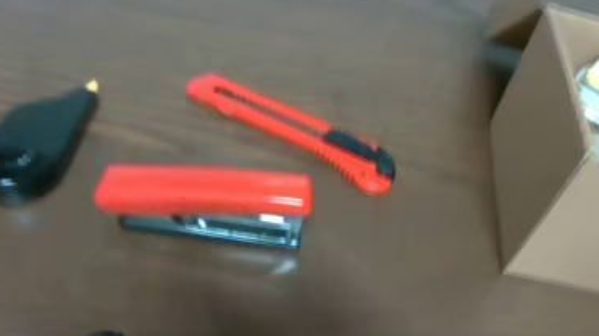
Please compute the straight-line distance between the stapler at pixel (246,207) and the red box cutter at pixel (357,155). It comes to 91 millimetres.
Guess the length of the stapler at pixel (246,207). 103 millimetres end to end.
Please report the distance between the lens and the stapler at pixel (246,207). I'd estimate 253 millimetres.
